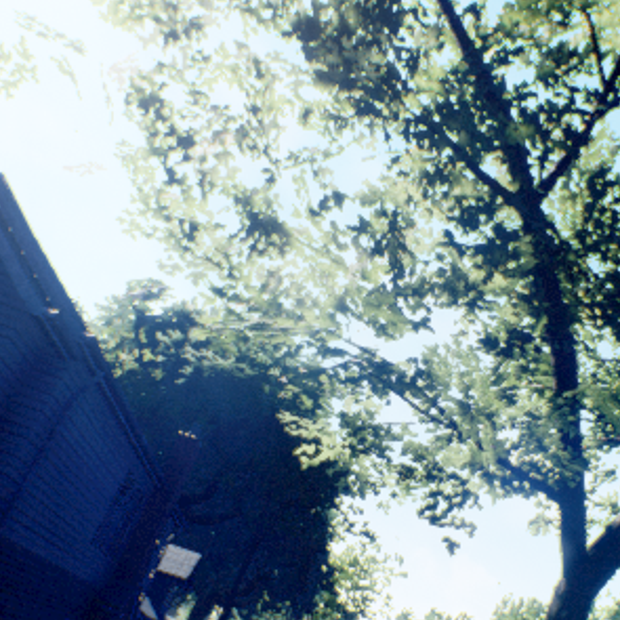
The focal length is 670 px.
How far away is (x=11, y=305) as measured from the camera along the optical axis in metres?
11.7

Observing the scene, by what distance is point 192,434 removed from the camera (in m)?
22.0

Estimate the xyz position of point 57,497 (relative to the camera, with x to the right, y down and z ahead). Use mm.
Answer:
(-4941, 3810, 13813)

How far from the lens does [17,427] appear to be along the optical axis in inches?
467

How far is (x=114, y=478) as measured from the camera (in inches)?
664

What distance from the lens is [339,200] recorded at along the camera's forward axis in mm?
5177

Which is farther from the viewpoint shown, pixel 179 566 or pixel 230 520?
pixel 230 520

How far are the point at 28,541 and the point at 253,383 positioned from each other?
44564 mm

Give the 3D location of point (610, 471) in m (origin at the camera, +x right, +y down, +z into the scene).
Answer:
(5.75, 3.10, 11.95)

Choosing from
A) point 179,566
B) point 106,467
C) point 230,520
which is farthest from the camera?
point 230,520

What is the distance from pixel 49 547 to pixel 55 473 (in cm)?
205

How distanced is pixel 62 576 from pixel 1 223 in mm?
8392

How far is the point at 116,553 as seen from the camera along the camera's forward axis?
19342 mm

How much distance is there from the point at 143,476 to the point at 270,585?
2454 inches

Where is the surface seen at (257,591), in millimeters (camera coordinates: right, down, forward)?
(-5913, 32923, 76104)

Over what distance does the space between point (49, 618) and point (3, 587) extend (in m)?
3.59

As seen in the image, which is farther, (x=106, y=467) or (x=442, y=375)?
(x=106, y=467)

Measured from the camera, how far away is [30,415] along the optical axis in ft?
39.3

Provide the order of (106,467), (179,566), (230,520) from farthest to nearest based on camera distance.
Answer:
(230,520) → (179,566) → (106,467)

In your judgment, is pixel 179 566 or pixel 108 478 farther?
pixel 179 566

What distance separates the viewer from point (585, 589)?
6.92m

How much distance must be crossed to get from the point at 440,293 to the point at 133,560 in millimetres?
15930

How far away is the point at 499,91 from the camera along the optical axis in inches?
198
